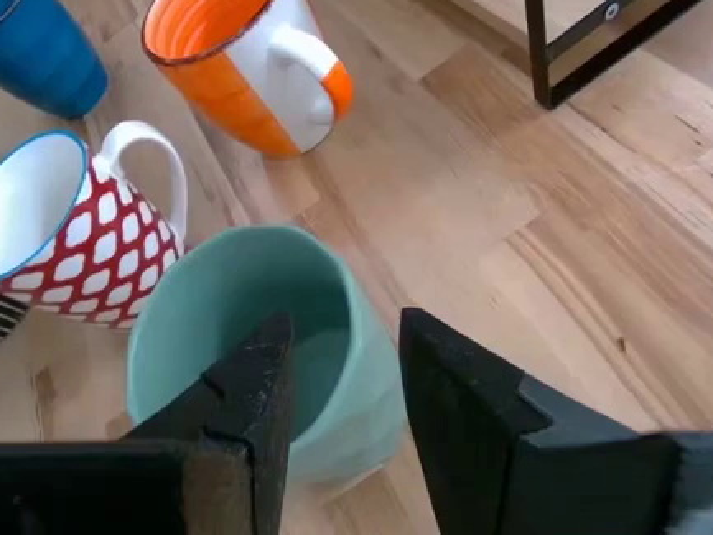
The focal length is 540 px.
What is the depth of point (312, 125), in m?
0.311
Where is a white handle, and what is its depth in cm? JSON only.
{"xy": [130, 132], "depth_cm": 26.3}
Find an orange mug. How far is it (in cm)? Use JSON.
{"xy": [236, 48], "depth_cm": 24.8}
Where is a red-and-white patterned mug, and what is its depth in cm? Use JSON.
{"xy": [65, 241], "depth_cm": 23.5}
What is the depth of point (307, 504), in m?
0.239
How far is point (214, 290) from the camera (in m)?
0.217
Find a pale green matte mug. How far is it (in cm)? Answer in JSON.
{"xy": [262, 270], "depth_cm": 21.6}
